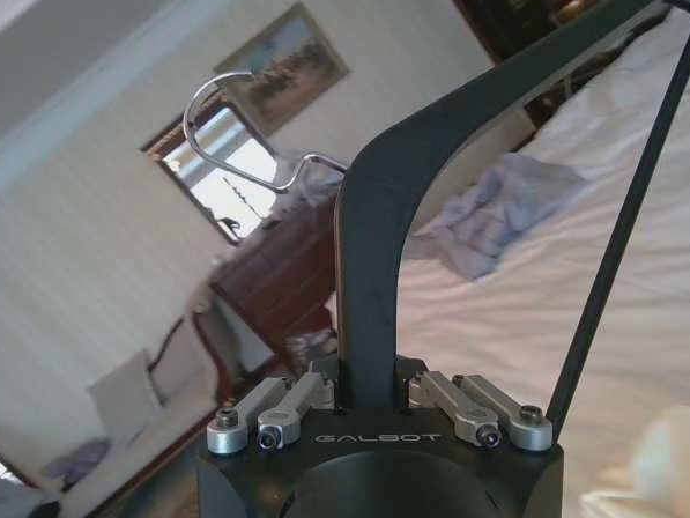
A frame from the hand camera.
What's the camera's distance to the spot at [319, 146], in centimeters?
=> 334.5 centimeters or so.
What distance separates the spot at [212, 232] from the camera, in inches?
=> I'd say 128.5 inches.
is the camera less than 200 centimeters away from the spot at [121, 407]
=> No.
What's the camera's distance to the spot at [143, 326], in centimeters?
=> It's roughly 325.4 centimeters from the lens.
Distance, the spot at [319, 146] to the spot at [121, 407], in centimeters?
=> About 230.1 centimeters.
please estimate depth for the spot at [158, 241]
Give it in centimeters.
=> The depth is 320.5 centimeters.
